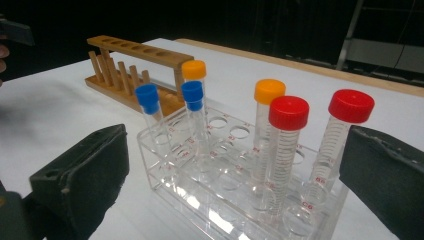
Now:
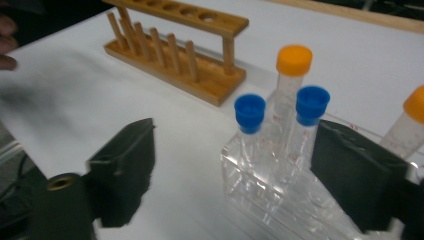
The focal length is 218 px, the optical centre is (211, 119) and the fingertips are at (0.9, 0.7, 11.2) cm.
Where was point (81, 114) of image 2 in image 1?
[47, 128]
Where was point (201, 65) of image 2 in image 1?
[161, 94]
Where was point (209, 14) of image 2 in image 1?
[164, 53]
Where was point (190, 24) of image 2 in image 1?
[150, 59]
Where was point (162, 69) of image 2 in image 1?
[128, 96]
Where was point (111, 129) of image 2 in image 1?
[72, 140]
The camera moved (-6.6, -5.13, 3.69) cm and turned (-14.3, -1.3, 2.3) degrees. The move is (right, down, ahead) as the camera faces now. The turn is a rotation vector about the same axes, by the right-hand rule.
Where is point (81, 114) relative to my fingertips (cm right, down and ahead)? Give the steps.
Match in image 1: (47, 128)
Lens distortion: small
Corrected for the turn = (47, 128) rotated by (14.3, 1.3, -2.3) degrees = (51, 80)
Parallax in y = 80 - 114 = -34 px
Pixels from centre = 80 - 119 = -39 px
Depth = (focal length * move down - pixels from centre * move ahead) / parallax = (218 * (-5.13) - (-39) * 3.69) / (-34) = (-1118.34 - (-143.91)) / (-34) = -974.43 / (-34) = 28.7 cm
Right of the camera ≈ -17.3 cm
Down from the camera ≈ -0.7 cm
From the fingertips = (right, down, depth) - fingertips = (-17.3, -0.7, 28.7) - (0.9, 0.7, 11.2) = (-18.2, -1.4, 17.5) cm
If I closed now, would that point be between the fingertips? no
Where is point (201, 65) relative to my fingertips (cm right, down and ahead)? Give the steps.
Match in image 1: (161, 94)
Lens distortion: small
Corrected for the turn = (161, 94) rotated by (14.3, 1.3, -2.3) degrees = (161, 38)
Parallax in x = 161 - 201 = -40 px
Pixels from centre = 161 - 211 = -50 px
Depth = (focal length * move right - pixels from centre * move ahead) / parallax = (218 * (-6.6) - (-50) * 3.69) / (-40) = (-1438.8 - (-184.5)) / (-40) = -1254.3 / (-40) = 31.4 cm
Right of the camera = (x - centre x) * depth / focal length = (201 - 211) * 31.4 / 218 = -1.4 cm
Down from the camera = (y - centre y) * depth / focal length = (65 - 119) * 31.4 / 218 = -7.8 cm
From the fingertips = (right, down, depth) - fingertips = (-1.4, -7.8, 31.4) - (0.9, 0.7, 11.2) = (-2.3, -8.5, 20.2) cm
If I closed now, would that point be between the fingertips? no
